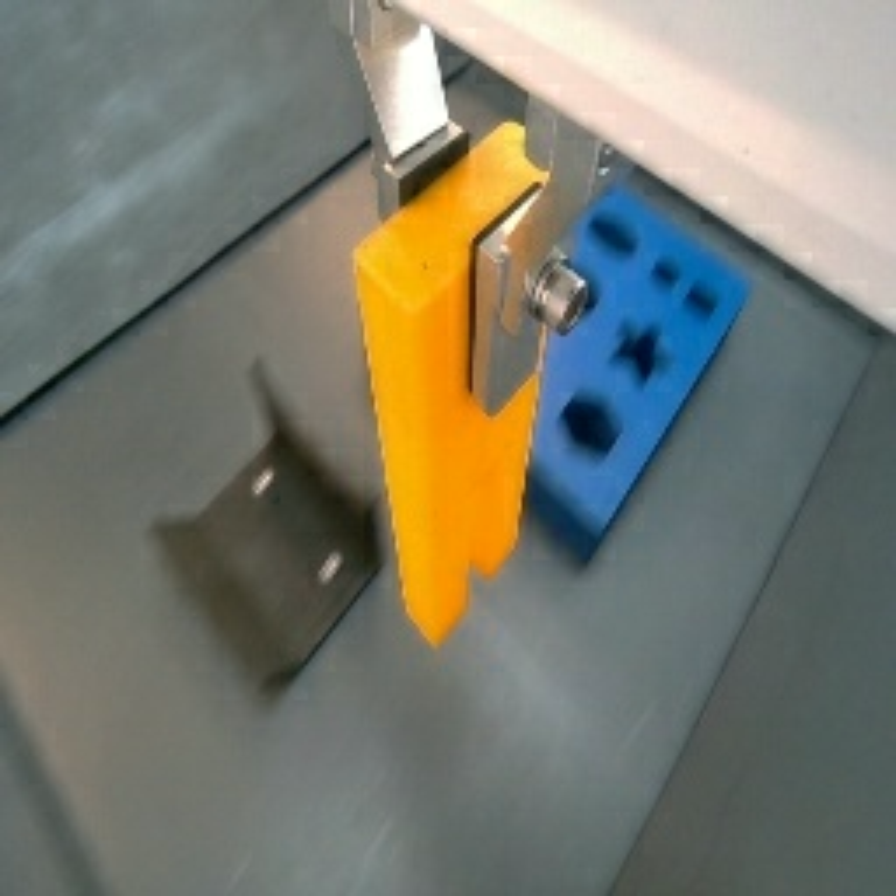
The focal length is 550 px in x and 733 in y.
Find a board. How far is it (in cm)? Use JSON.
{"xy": [624, 369], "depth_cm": 41.3}
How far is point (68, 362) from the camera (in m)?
0.458
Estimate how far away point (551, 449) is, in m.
0.382
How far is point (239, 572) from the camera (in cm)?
38.8
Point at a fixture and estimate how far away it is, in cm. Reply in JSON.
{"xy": [271, 530], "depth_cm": 40.2}
